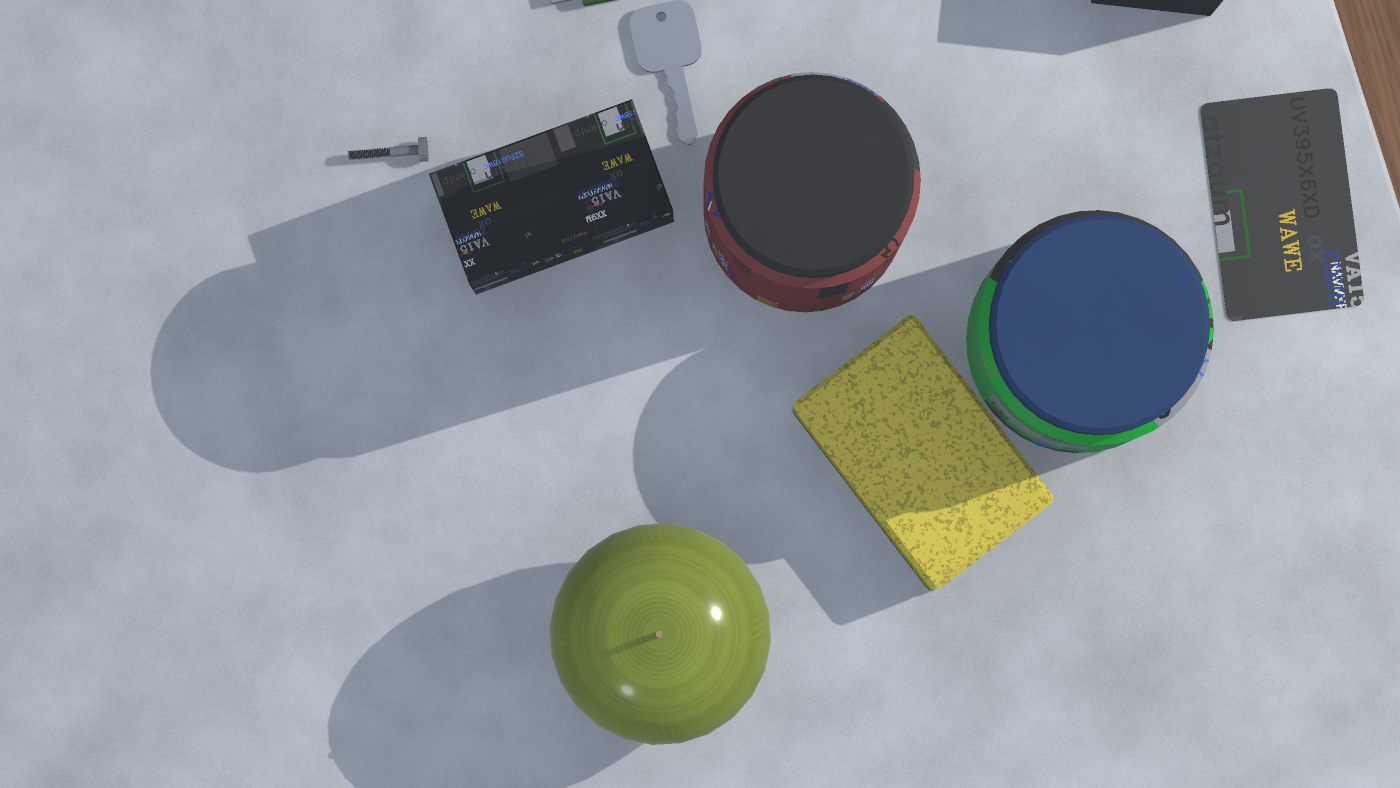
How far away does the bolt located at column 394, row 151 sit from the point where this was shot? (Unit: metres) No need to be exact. The camera is 1.7 m from the bolt located at column 394, row 151.
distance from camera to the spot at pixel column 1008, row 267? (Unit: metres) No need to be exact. Approximately 1.6 m.
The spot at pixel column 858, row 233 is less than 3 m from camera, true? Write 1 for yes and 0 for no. 1
